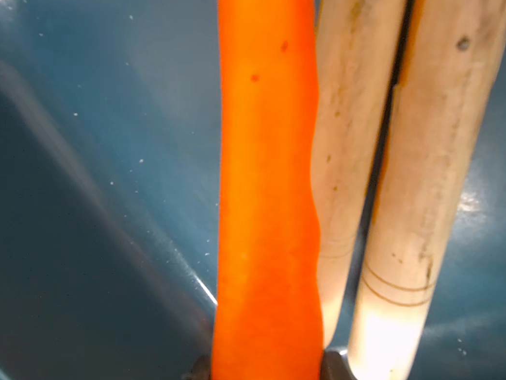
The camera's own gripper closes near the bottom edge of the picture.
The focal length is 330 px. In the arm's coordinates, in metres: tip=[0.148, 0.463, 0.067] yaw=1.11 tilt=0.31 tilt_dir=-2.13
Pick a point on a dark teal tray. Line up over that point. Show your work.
Dark teal tray: pixel (7, 96)
Where the gripper would land: (307, 264)
Gap right in the picture ≈ -0.125 m
Gap up in the picture ≈ 0.060 m
Picture right, in the arm's axes = (cos(yaw), sin(yaw)) = (cos(1.11), sin(1.11)) = (0.445, 0.896)
Picture up, in the arm's axes = (-sin(yaw), cos(yaw)) = (-0.896, 0.445)
Move = gap right · picture right + gap up · picture up = -0.125 · (0.445, 0.896) + 0.060 · (-0.896, 0.445) = (-0.109, -0.085) m
New position = tip + move = (0.148, 0.463) + (-0.109, -0.085) = (0.039, 0.378) m
Length of the move = √((-0.109)² + (-0.085)²) = 0.138 m
Lined up before moving (within 0.02 m)? 0.138 ≥ 0.02, so no
